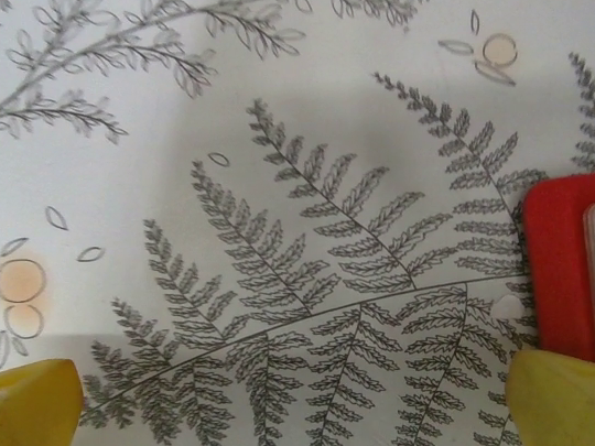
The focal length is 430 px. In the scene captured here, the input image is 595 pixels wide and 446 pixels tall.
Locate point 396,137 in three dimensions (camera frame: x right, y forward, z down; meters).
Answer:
(0.022, 0.099, -0.020)

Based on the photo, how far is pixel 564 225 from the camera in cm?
9.3

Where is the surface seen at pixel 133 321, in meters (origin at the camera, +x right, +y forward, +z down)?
(-0.040, 0.103, 0.024)

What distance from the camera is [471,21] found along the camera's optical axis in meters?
0.097

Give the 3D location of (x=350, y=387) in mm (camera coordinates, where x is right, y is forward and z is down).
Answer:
(13, 101, 39)

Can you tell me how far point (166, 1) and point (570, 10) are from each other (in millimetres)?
92

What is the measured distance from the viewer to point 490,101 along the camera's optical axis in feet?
0.320

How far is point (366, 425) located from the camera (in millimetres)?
102

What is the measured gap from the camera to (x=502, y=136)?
9.8 cm

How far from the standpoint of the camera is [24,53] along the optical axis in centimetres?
10.1

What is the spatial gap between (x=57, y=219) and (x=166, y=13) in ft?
0.184

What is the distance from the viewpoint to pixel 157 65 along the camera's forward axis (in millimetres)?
100

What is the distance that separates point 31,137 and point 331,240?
0.077m

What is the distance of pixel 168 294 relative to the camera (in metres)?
0.102

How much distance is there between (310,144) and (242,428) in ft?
0.229

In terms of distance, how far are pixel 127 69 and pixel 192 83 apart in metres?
0.016

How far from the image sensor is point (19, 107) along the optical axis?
102 millimetres

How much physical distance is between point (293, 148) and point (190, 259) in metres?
0.036
